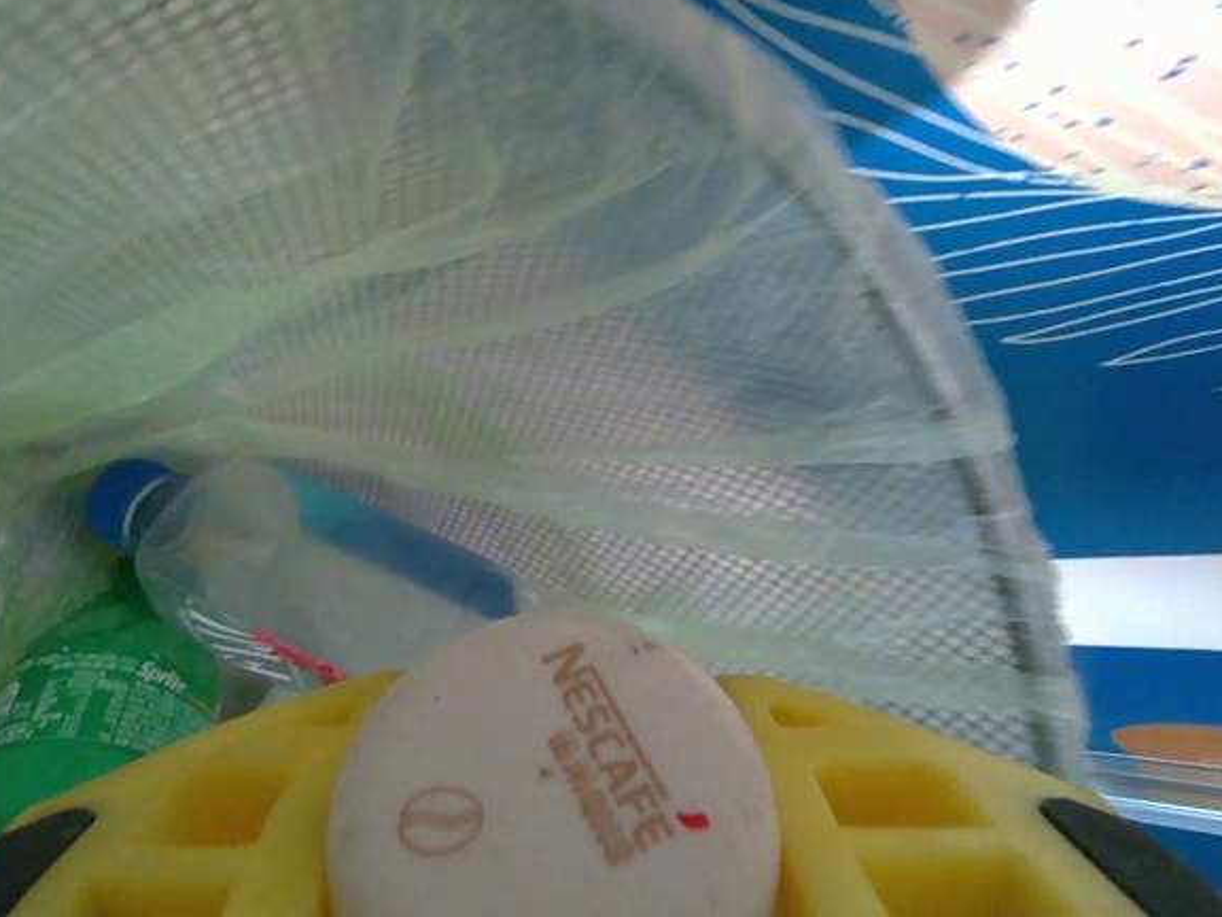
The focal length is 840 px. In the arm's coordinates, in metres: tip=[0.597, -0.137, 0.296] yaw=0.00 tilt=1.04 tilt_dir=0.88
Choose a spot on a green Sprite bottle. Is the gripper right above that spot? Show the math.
Green Sprite bottle: at (85, 710)
Going straight down, the gripper lands at: (3, 676)
Offset right in the picture ≈ 0.016 m
Offset up in the picture ≈ -0.008 m
Picture right, in the arm's axes = (cos(yaw), sin(yaw)) = (cos(0.00), sin(0.00)) = (1.000, 0.000)
Picture up, in the arm's axes = (-sin(yaw), cos(yaw)) = (0.000, 1.000)
Move = offset right × picture right + offset up × picture up = 0.016 × (1.000, 0.000) + (-0.008) × (0.000, 1.000) = (0.016, -0.008) m
Goal = tip + move = (0.597, -0.137) + (0.016, -0.008) = (0.613, -0.145) m
Distance to move = √(0.016² + (-0.008)²) = 0.018 m
Lined up (within 0.02 m)? 0.018 < 0.02, so yes
